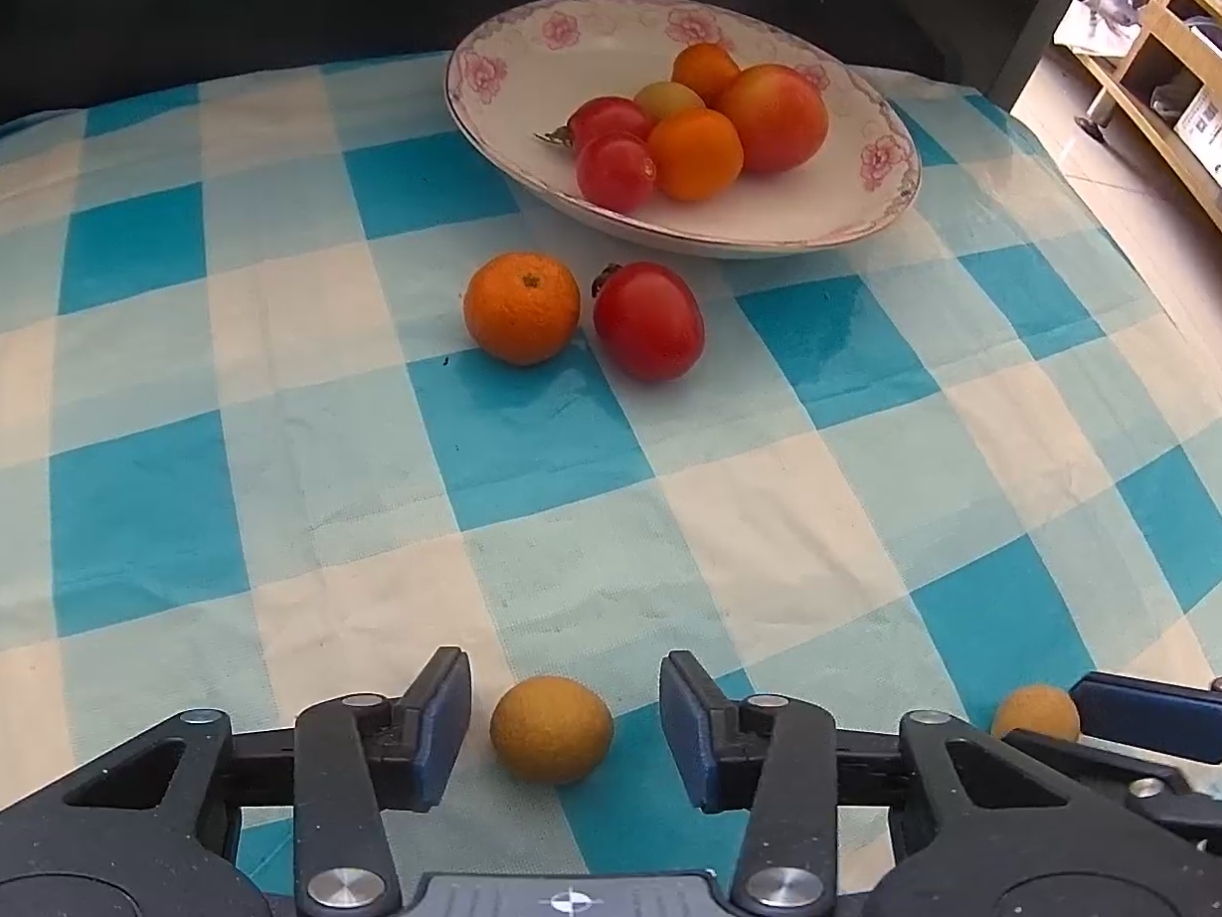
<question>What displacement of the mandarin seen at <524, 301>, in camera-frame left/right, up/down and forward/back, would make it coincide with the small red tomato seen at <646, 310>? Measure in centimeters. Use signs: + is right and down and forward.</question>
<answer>[3.4, 0.2, 0.2]</answer>
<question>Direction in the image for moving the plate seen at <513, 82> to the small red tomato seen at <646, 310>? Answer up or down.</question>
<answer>down</answer>
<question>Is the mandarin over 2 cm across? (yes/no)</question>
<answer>yes</answer>
